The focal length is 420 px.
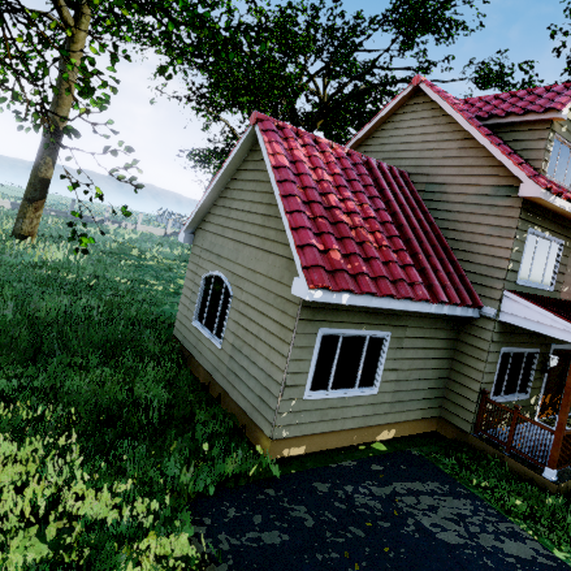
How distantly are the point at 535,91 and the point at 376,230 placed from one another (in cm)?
616

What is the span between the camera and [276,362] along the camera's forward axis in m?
8.13

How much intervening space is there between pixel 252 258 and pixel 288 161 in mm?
2267

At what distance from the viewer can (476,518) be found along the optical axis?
747cm

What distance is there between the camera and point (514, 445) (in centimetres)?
920

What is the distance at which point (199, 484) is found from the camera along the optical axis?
686 cm

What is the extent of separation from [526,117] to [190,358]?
1065cm

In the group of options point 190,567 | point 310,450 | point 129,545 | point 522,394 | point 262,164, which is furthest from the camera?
point 522,394

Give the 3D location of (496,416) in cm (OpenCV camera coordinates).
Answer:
(489, 297, 958)

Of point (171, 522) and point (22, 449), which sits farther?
point (22, 449)

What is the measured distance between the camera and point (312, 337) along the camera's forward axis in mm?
7974

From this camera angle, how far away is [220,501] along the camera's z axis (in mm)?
6697

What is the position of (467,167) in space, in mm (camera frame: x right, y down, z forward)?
(4909, -3197, 10472)

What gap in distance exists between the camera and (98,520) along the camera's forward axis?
5.64 meters

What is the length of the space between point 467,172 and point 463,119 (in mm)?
1452

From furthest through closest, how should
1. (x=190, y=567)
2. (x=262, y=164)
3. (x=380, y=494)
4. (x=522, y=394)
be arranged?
(x=522, y=394)
(x=262, y=164)
(x=380, y=494)
(x=190, y=567)

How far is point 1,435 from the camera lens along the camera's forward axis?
6.81 m

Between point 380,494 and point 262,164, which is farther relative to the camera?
point 262,164

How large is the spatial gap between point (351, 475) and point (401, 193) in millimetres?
7180

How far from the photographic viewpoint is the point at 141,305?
17.0 meters

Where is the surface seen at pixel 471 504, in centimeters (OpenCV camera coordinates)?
(344, 394, 785)

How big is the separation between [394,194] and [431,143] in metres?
2.27
